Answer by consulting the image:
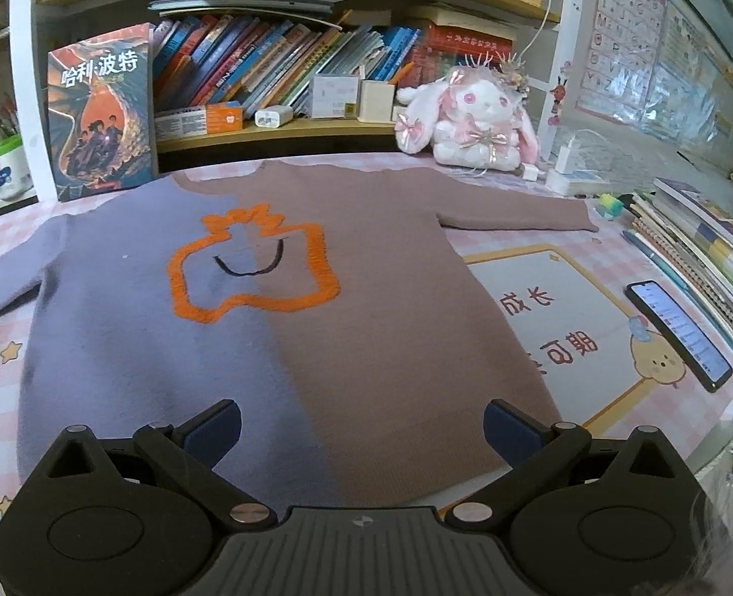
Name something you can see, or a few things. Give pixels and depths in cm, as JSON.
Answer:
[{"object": "standing book", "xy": [101, 110], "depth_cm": 36.6}, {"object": "printed mat", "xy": [576, 338], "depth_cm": 29.0}, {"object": "phone", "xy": [676, 334], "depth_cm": 29.5}, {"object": "two-tone sweater", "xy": [281, 338], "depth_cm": 24.6}, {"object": "plush rabbit", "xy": [475, 115], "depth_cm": 52.8}]

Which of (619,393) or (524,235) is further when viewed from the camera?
(524,235)

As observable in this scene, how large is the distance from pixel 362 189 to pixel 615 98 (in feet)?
4.235

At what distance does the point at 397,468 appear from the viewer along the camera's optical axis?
0.606 feet

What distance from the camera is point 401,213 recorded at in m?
0.397

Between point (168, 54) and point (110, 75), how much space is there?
12.7 centimetres

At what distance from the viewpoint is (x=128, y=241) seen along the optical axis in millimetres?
312

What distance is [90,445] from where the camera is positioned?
6.4 centimetres

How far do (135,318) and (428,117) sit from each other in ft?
1.634

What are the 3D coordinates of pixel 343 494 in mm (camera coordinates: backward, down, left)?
(-168, 95, 11)

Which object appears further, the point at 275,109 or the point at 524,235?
the point at 275,109

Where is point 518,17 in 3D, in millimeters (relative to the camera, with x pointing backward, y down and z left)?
(-579, -584, -315)

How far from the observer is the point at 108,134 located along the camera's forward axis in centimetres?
38.4

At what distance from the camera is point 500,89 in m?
0.516

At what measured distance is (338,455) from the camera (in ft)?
0.607

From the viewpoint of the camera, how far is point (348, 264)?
318mm

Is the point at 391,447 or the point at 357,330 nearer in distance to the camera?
the point at 391,447

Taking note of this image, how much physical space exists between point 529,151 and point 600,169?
15.2 centimetres
